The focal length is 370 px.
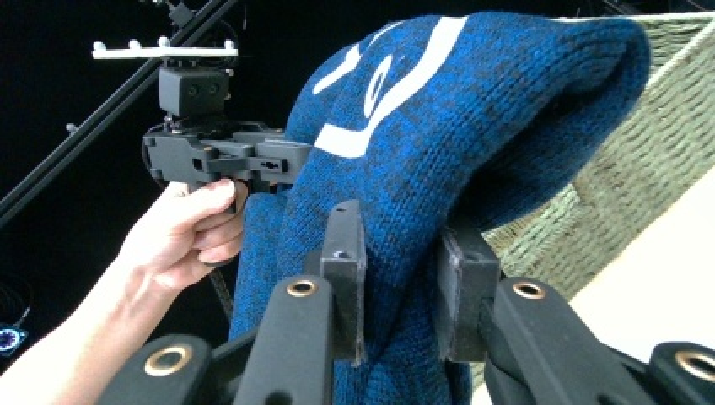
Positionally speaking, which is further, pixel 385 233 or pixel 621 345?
pixel 621 345

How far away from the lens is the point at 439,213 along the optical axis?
0.255ft

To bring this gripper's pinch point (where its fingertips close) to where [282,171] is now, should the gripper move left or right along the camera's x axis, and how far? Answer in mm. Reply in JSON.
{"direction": "left", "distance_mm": 53}

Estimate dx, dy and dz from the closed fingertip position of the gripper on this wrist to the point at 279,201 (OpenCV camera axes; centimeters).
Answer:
(-5.4, -0.7, 9.9)

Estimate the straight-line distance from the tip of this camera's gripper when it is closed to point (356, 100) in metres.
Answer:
0.043

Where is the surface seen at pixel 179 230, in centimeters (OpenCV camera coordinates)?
(-12.4, 2.0, 25.6)

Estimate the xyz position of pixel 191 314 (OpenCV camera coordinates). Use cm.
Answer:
(-56.0, 38.1, 123.5)

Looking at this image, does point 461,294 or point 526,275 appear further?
point 526,275

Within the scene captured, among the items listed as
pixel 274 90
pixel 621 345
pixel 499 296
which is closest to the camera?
pixel 499 296

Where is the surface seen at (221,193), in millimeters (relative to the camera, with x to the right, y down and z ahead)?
(-87, -6, 237)

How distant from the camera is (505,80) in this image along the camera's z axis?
0.226 ft

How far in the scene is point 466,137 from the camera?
0.072 meters

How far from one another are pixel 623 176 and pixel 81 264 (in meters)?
1.279

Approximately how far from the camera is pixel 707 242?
274 millimetres

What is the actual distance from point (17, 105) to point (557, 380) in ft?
3.755

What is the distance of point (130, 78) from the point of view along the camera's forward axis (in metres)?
0.822

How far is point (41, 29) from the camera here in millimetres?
781

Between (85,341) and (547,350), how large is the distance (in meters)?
0.359

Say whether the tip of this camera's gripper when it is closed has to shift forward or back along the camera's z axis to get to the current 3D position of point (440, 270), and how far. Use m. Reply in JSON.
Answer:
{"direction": "back", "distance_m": 0.032}

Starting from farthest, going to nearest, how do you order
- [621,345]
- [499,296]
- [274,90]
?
[274,90], [621,345], [499,296]

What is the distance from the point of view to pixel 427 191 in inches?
3.00

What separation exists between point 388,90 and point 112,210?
1.112 meters

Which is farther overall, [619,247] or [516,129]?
[619,247]

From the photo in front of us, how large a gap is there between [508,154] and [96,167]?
3.569ft

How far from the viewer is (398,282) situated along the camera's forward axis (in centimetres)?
8.1

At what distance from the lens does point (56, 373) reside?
0.296 meters

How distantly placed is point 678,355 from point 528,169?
4.5 centimetres
